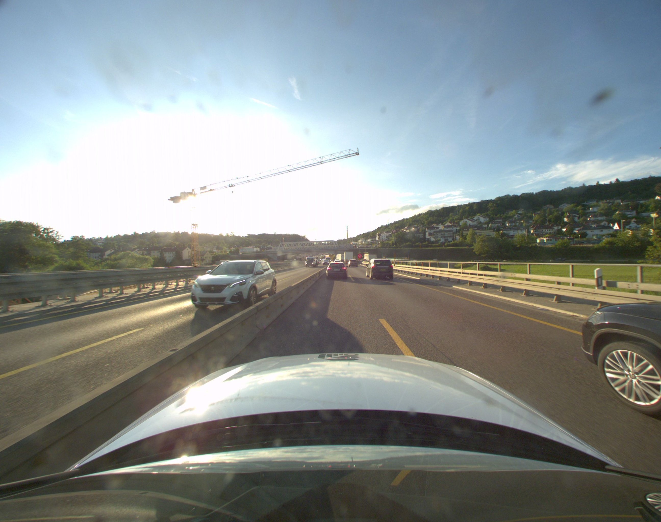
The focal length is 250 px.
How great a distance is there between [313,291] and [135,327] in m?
7.31

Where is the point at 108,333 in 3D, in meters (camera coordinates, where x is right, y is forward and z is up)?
(-4.92, 5.36, -1.58)

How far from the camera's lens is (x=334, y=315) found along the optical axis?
22.6ft

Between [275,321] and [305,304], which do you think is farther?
[305,304]

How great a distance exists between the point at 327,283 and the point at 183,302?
8569 millimetres

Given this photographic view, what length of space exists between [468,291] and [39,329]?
14122 mm

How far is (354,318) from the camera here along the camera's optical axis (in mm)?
6432

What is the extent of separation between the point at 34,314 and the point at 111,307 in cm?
178

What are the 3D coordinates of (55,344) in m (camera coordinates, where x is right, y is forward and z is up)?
(-5.29, 4.69, -1.58)

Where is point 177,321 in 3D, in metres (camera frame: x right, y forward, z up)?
(-4.09, 6.40, -1.57)

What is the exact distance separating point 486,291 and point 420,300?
383 centimetres

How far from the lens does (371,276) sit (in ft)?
63.0

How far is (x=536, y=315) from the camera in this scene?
654 centimetres

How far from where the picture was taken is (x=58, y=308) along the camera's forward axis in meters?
8.32

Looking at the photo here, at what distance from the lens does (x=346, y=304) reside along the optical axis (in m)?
8.52

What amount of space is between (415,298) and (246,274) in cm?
646

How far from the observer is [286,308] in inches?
310

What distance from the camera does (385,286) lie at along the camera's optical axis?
14.4m

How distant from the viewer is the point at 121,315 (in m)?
7.11

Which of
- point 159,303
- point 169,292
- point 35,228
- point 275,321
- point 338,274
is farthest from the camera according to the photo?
point 35,228

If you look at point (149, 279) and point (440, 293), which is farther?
point (149, 279)

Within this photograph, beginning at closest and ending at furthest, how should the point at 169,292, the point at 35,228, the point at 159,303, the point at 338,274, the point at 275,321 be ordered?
1. the point at 275,321
2. the point at 159,303
3. the point at 169,292
4. the point at 338,274
5. the point at 35,228

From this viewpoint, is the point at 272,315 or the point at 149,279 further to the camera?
the point at 149,279
